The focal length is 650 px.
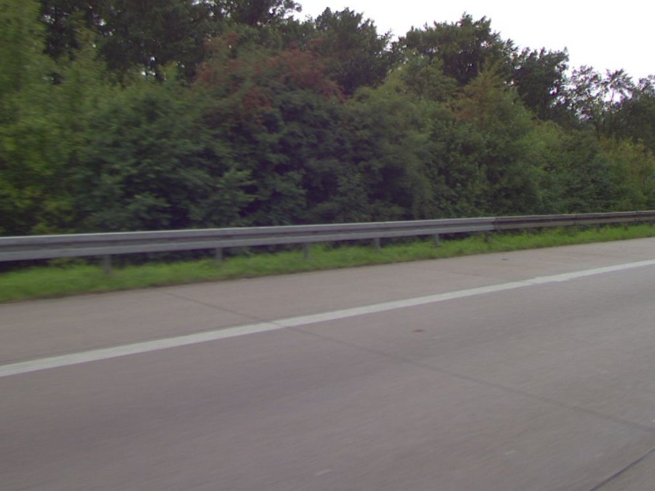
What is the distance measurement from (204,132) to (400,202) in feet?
23.1

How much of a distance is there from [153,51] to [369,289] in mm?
33817

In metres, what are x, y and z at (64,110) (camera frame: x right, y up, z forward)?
(-5.70, 2.79, 13.54)

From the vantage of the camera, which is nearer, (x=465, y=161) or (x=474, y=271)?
(x=474, y=271)

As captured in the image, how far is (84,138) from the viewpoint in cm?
1299

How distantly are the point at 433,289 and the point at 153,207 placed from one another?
6755mm

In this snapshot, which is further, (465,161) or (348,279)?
(465,161)

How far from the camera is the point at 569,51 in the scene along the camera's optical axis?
6708cm

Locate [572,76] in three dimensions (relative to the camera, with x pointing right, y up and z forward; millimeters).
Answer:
(29345, 19597, 77651)

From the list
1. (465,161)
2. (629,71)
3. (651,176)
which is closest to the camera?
(465,161)

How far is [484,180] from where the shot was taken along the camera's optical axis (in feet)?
69.1

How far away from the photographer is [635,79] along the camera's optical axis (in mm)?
72538

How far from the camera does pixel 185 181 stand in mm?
13317

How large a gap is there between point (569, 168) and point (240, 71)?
1555 centimetres

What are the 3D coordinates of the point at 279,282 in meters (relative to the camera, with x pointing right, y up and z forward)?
(-0.73, -0.54, 9.84)

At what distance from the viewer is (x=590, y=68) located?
74.7 meters

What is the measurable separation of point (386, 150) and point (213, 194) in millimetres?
6345

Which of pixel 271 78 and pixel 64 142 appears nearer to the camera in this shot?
pixel 64 142

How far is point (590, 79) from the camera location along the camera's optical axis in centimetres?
7560

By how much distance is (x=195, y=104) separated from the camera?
1387cm

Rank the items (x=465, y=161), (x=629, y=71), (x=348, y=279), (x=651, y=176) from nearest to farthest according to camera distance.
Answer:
(x=348, y=279) < (x=465, y=161) < (x=651, y=176) < (x=629, y=71)

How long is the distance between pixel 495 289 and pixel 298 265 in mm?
3436

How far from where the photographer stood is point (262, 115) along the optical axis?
51.0ft
